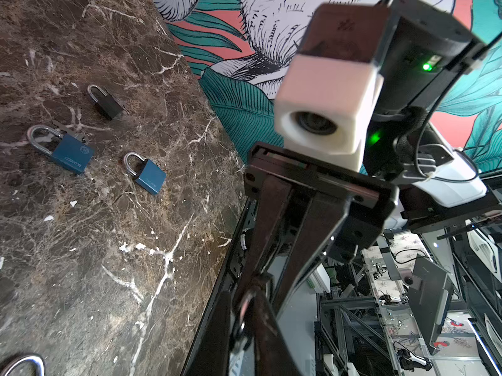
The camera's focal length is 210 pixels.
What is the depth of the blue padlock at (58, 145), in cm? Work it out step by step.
Actual span ≈ 3.4 cm
Opposite edges: (51, 158), (66, 133)
Span in the image = √((66 − 51)² + (158 − 133)²) = 29 px
Depth = focal length × actual span ÷ span in the image = 210 × 3.4 ÷ 29 = 24.6 cm
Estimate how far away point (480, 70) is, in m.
0.499
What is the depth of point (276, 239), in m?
0.131
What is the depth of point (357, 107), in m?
0.070
